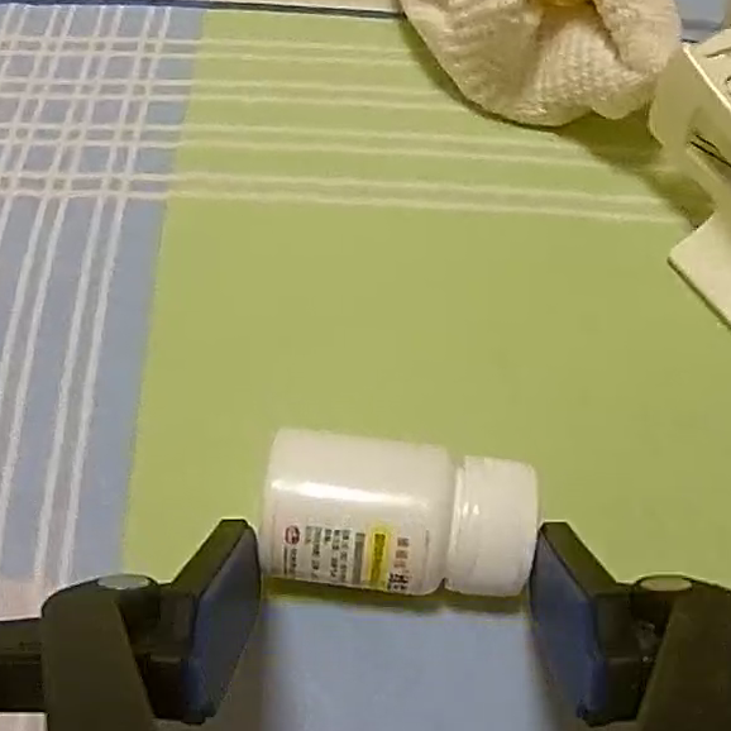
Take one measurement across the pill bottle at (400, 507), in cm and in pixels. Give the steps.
Real size ≈ 2.5 cm
Endpoints: (389, 592), (409, 443)
Apparent size = √((409 - 389)² + (592 - 443)²) = 150 px
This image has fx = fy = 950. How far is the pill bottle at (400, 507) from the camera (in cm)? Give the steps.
Depth = focal length × real size / apparent size = 950 × 2.5 / 150 = 15.8 cm
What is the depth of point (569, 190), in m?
0.235
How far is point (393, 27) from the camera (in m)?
0.263
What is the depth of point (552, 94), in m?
0.237
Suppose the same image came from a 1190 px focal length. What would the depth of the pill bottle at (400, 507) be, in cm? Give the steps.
Depth = focal length × real size / apparent size = 1190 × 2.5 / 150 = 19.8 cm
